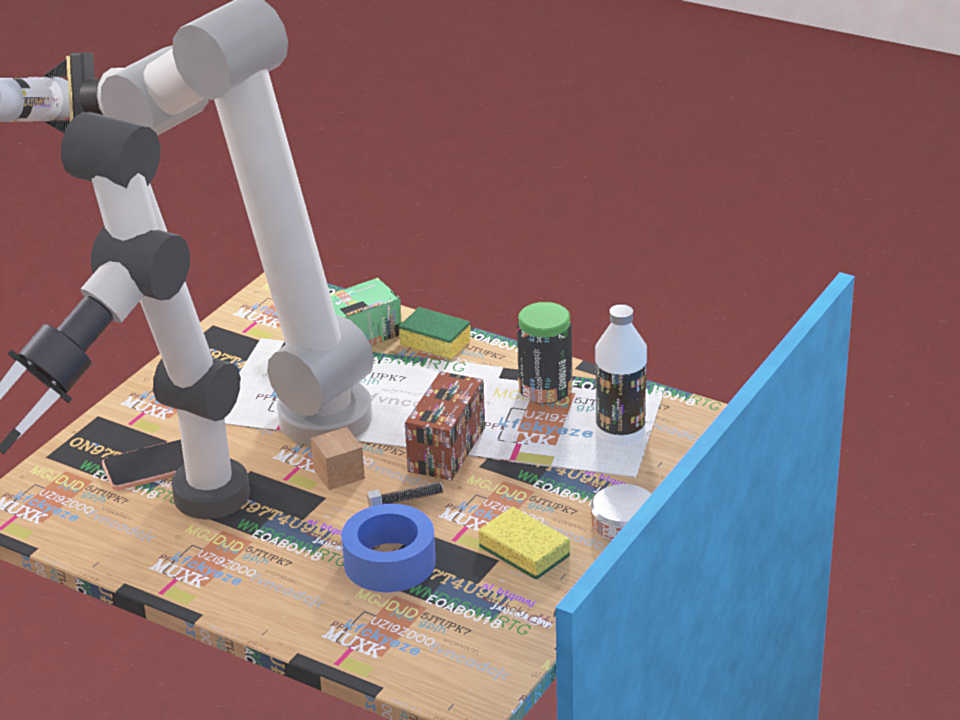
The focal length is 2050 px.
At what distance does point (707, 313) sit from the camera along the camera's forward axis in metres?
4.500

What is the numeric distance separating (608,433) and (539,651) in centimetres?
42.3

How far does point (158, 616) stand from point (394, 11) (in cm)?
360.7

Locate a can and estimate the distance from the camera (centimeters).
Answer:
(615, 508), 259.0 centimeters

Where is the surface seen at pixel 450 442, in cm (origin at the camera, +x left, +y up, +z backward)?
(3.8, -10.8, -266.8)

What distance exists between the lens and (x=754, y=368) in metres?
4.317

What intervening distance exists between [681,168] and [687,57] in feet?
2.054

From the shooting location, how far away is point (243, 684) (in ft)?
11.689

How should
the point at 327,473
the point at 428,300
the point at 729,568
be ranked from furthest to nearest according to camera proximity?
the point at 428,300
the point at 327,473
the point at 729,568

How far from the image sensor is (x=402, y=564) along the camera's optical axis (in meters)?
2.503

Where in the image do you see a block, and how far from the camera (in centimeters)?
(337,458), 267.7 centimeters

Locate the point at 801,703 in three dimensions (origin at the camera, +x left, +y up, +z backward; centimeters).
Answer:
(-46.4, -49.6, -295.8)

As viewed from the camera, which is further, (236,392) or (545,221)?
(545,221)

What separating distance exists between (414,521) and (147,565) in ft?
1.124

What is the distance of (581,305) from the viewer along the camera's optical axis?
4.543 meters

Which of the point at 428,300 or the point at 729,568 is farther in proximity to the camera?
the point at 428,300

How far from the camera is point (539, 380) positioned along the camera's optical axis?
2814mm

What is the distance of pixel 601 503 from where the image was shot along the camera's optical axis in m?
2.599

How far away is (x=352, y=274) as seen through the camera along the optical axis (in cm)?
468.4
